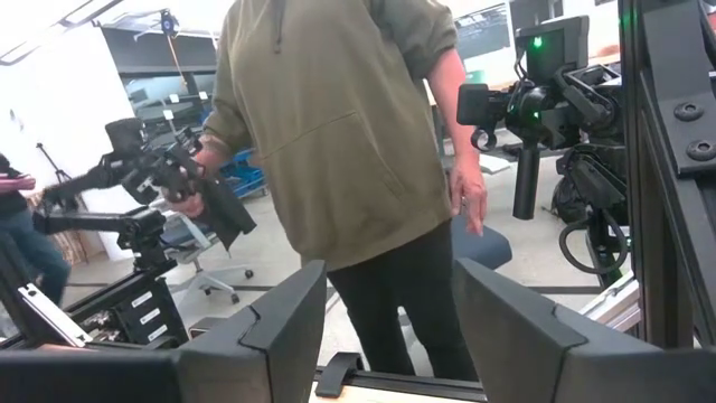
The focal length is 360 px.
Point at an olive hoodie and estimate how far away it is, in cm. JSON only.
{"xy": [327, 61], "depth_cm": 56.1}
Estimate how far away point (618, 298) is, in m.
0.234
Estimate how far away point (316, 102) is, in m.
0.580
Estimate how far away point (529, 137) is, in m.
0.418
